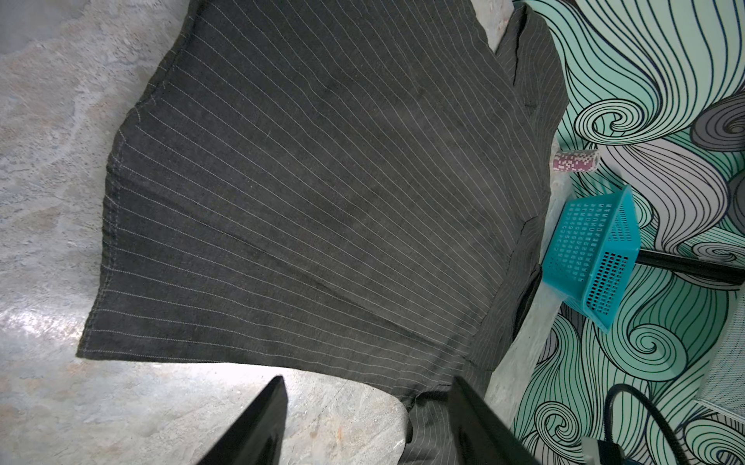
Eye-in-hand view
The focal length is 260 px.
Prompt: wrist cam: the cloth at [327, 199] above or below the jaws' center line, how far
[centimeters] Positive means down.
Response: -0.3

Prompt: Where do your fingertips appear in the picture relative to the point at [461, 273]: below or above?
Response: below

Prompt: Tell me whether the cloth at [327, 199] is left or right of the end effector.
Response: left

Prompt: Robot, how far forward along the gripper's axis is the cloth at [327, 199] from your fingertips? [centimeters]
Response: 19.2

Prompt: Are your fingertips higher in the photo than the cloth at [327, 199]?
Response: no

